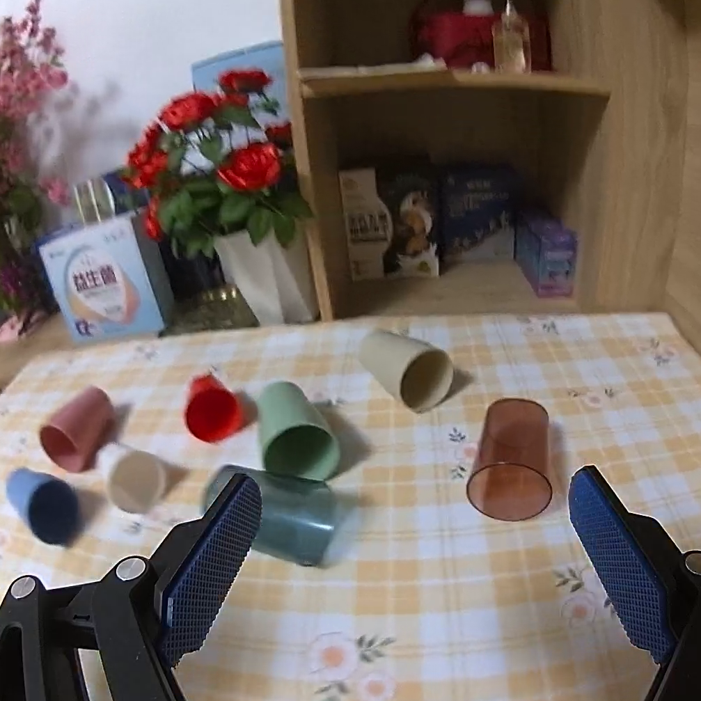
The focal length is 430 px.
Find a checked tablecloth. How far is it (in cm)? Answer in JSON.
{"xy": [454, 608], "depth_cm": 27.3}
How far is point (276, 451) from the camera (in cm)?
38.7
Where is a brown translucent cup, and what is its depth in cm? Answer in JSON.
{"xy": [510, 459], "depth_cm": 30.5}
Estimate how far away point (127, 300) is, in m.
0.68
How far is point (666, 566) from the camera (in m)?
0.07
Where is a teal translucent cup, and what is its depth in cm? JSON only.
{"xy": [289, 519], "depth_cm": 27.8}
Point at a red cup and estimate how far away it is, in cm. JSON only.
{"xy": [212, 408], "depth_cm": 43.4}
